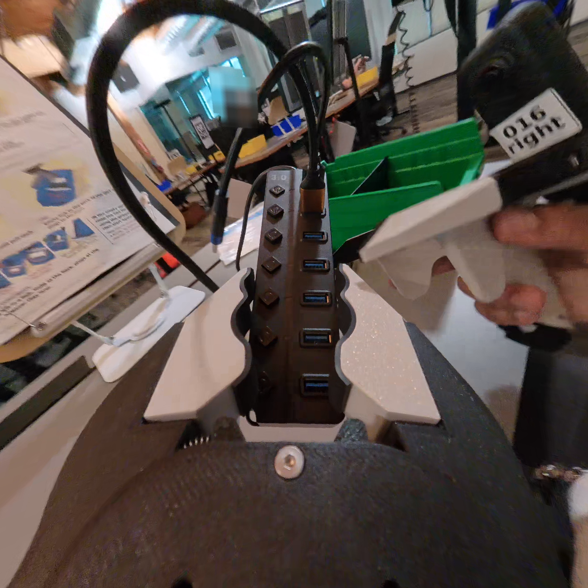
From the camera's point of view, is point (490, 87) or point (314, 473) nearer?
point (314, 473)

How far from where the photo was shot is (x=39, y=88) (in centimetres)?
39.5

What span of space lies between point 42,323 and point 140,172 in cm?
28.3

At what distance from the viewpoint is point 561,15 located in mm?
1373

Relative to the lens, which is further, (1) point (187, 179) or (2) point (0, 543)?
(1) point (187, 179)

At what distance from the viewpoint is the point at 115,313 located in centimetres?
270.3

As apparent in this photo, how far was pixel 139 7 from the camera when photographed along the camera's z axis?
6.2 centimetres

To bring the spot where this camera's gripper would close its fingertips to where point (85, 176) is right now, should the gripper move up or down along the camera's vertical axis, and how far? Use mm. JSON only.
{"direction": "up", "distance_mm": 168}

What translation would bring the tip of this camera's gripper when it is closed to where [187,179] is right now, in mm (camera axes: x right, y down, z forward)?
(-1722, -1846, 3838)

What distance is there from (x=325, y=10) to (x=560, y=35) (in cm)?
671.9

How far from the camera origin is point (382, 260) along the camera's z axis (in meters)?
0.179

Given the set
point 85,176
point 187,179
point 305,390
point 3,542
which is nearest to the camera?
point 305,390

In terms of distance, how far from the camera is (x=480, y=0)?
14.283 feet

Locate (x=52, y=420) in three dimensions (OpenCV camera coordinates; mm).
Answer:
(-394, 206, 403)

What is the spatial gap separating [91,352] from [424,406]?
67.5 cm

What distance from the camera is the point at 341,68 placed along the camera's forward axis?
1302mm

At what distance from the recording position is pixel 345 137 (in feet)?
9.560

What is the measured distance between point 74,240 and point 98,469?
1.403ft

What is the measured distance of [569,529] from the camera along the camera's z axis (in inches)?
6.13

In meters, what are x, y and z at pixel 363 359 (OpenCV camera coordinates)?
(0.022, 0.021, 0.078)

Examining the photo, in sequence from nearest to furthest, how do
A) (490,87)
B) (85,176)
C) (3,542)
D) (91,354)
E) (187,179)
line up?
(490,87)
(3,542)
(85,176)
(91,354)
(187,179)

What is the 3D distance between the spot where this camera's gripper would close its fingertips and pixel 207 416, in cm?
10.3

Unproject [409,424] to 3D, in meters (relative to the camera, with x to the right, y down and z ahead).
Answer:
(0.029, 0.032, 0.061)

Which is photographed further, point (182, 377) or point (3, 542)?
point (3, 542)

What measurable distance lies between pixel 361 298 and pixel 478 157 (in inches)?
17.37

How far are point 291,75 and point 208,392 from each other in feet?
0.407

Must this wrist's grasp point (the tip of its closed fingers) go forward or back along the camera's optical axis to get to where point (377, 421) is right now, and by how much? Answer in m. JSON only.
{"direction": "back", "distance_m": 0.088}
